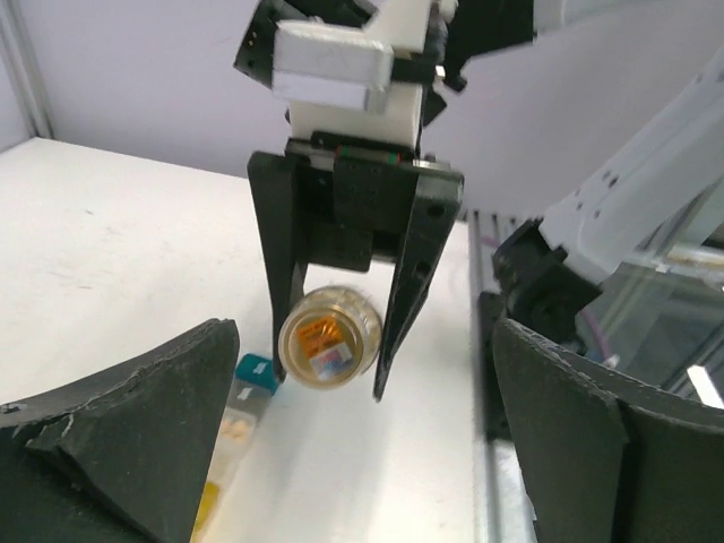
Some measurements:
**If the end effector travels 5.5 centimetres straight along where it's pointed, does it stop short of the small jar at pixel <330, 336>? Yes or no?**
No

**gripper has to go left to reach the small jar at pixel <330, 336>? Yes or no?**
Yes

